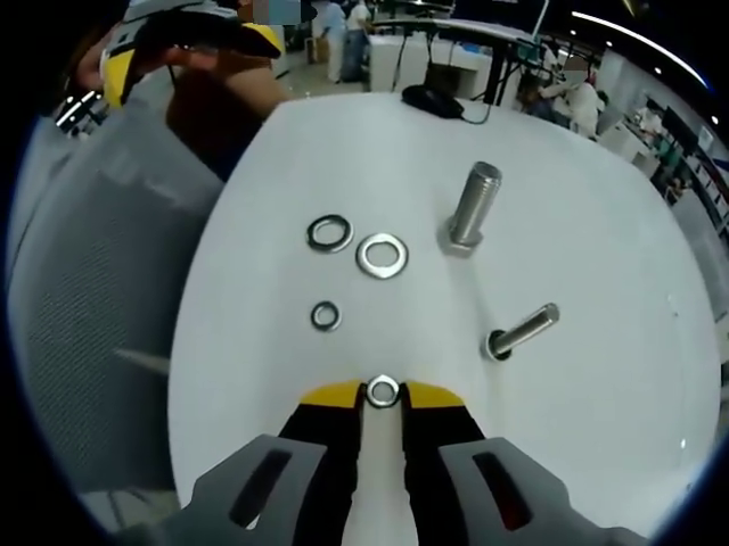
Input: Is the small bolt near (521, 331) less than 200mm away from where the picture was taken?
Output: yes
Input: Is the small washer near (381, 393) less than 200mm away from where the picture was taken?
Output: yes
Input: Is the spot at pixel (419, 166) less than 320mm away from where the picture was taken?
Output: yes
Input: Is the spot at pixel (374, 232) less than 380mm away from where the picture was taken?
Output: yes
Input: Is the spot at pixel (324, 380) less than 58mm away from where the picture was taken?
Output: no
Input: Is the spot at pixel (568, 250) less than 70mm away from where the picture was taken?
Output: no
